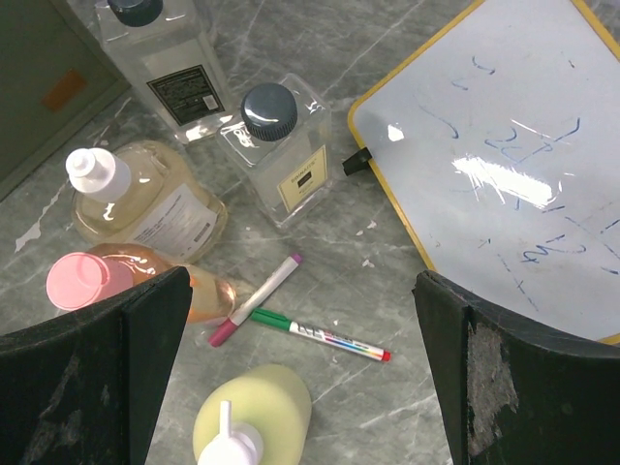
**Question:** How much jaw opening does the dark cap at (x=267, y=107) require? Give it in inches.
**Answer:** about 1.4 inches

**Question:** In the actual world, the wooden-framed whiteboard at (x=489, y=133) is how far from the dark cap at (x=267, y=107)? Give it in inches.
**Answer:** about 8.0 inches

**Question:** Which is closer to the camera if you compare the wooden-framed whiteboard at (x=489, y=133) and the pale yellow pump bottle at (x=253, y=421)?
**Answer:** the pale yellow pump bottle

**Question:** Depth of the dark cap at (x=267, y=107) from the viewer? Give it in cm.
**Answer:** about 24.0 centimetres

